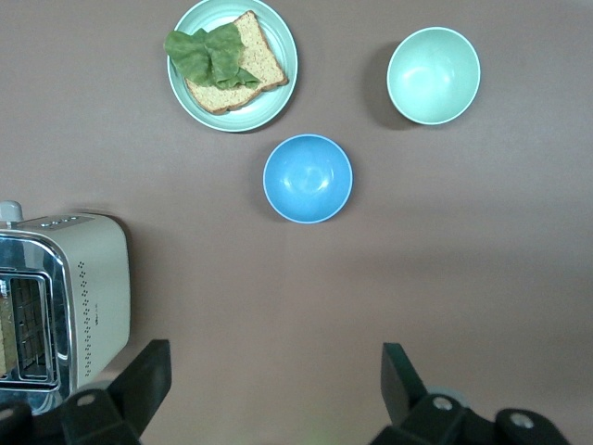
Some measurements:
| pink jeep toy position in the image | No pink jeep toy in view. |
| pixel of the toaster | (65, 297) |
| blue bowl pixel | (308, 179) |
